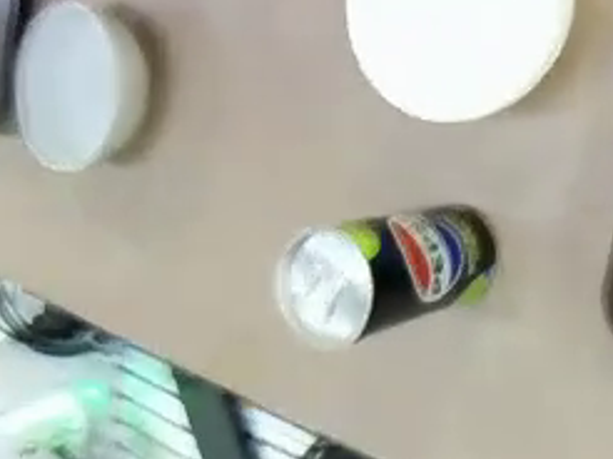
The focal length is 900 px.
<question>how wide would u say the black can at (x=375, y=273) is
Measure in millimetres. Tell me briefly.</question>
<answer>About 47 mm, judging by the image.</answer>
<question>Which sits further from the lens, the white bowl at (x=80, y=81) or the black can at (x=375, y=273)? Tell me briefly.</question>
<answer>My answer is the white bowl.</answer>
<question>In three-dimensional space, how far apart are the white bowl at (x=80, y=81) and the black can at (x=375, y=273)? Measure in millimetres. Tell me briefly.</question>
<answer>About 307 mm.</answer>
